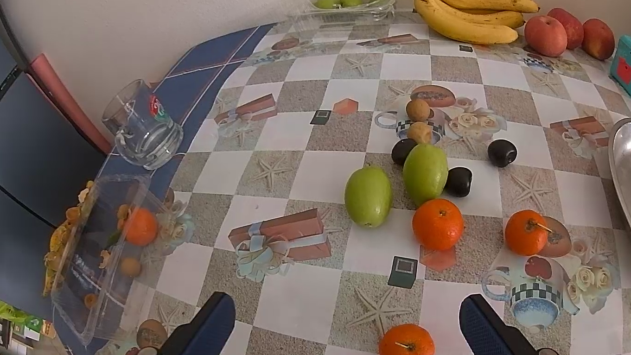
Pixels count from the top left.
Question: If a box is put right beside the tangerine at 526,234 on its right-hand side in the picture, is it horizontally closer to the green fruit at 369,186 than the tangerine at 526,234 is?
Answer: No

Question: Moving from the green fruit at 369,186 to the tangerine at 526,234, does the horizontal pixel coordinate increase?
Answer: Yes

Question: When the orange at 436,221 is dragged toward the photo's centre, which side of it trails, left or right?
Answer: Right

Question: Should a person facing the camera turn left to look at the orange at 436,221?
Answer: Yes

